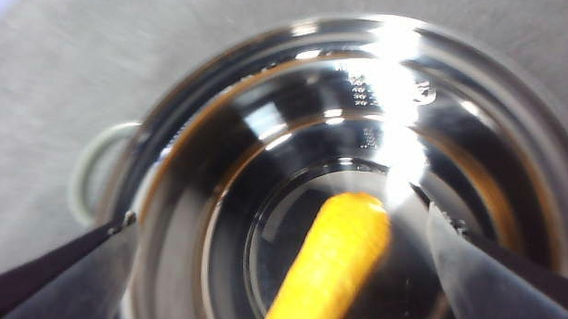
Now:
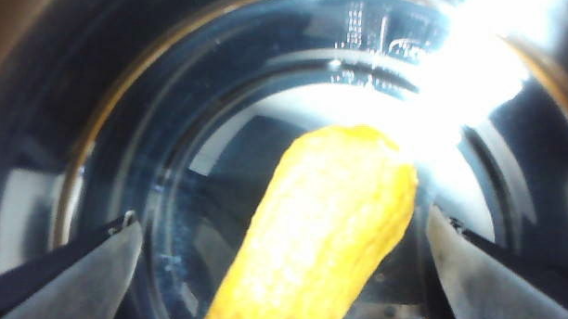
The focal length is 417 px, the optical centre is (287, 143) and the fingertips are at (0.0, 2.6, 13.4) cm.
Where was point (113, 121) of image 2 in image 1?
[237, 182]
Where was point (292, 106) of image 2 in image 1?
[327, 183]
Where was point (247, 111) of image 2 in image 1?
[303, 186]
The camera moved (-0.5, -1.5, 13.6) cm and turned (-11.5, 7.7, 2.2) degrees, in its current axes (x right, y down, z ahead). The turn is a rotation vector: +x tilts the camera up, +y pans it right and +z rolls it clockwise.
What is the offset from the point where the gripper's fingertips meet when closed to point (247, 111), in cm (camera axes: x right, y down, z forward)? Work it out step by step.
In image 1: (303, 186)
Lens distortion: small, but there's too little parallax to triangulate reliably
Depth by eye ≈ 16.3 cm
Right of the camera = (x − centre x) × depth ÷ focal length = (247 − 287) × 16.3 ÷ 417 = -1.6 cm
Down from the camera = (y − centre y) × depth ÷ focal length = (111 − 143) × 16.3 ÷ 417 = -1.3 cm
Offset = (right, down, depth) − fingertips = (-1.6, -1.3, 16.3) − (0.0, 2.6, 13.4) = (-1.6, -3.9, 2.9) cm
Would the fingertips close on that exact spot? no
